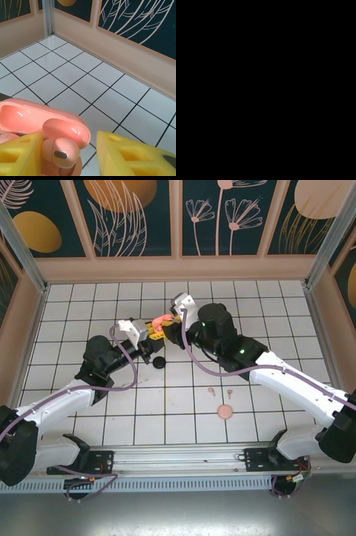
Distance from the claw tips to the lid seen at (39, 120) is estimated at 2.2 centimeters.
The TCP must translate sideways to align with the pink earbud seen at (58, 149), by 0.6 centimeters to the left.
